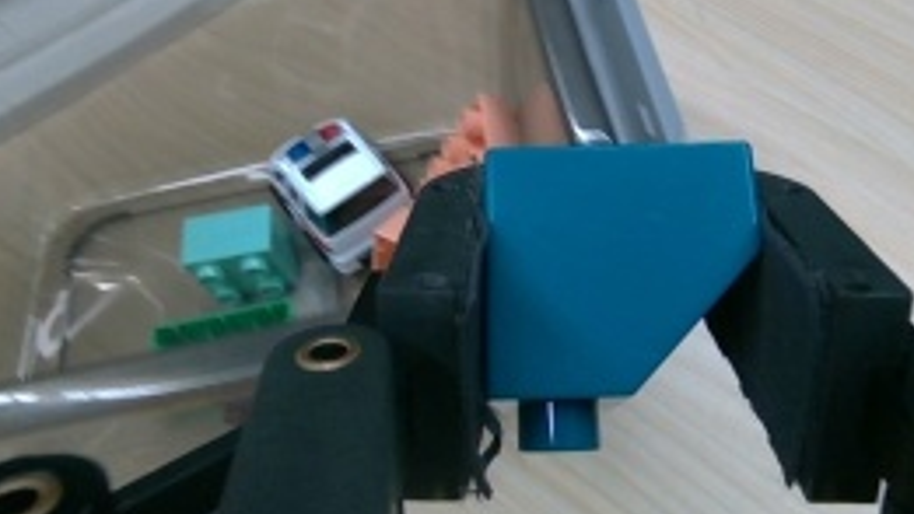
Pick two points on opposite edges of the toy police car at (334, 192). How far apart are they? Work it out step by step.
True size ≈ 3.9 cm
Opposite edges: (301, 226), (376, 152)
Apparent size = √((376 − 301)² + (226 − 152)²) = 105 px
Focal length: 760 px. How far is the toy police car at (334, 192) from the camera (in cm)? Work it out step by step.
Depth = focal length × true size / apparent size = 760 × 3.9 / 105 = 28.2 cm
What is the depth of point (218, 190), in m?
0.321
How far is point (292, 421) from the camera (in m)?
0.061
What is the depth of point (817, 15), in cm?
36.2
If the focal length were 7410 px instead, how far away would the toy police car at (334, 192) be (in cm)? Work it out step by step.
Depth = focal length × true size / apparent size = 7410 × 3.9 / 105 = 275.2 cm
